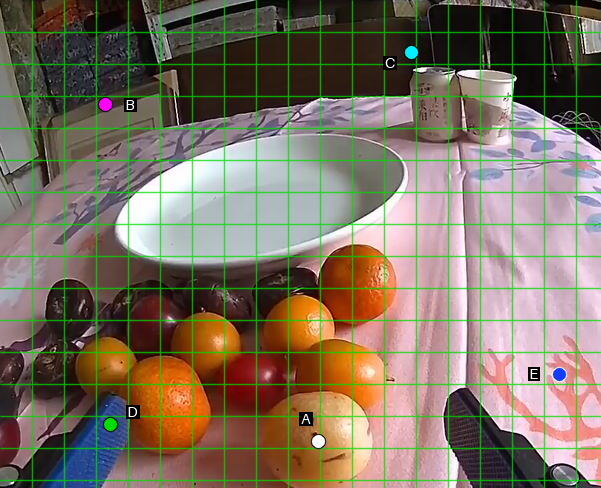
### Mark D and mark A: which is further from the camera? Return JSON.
{"estimate": "mark A"}

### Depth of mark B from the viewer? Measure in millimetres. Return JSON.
{"estimate_mm": 1294}

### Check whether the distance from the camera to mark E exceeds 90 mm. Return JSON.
{"estimate": true}

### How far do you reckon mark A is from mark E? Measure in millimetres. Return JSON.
{"estimate_mm": 130}

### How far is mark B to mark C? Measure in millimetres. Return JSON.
{"estimate_mm": 1102}

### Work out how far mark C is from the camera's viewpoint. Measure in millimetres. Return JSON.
{"estimate_mm": 1106}

